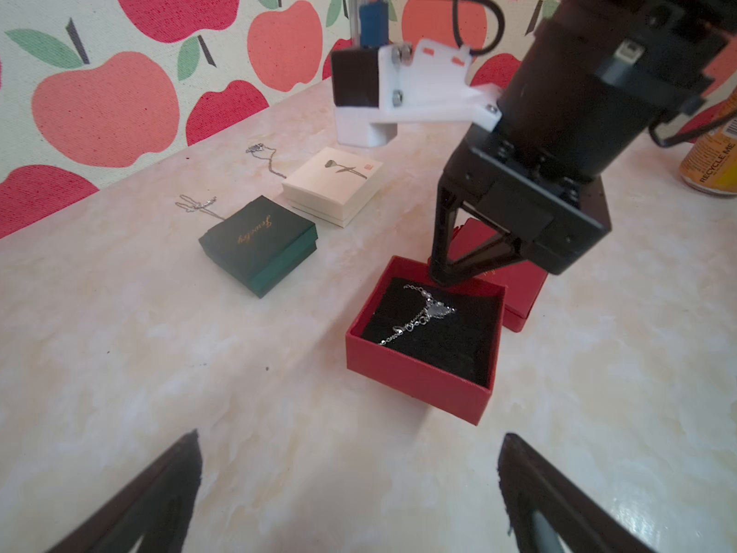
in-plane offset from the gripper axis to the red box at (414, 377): 3.3cm to the right, then 3.4cm down
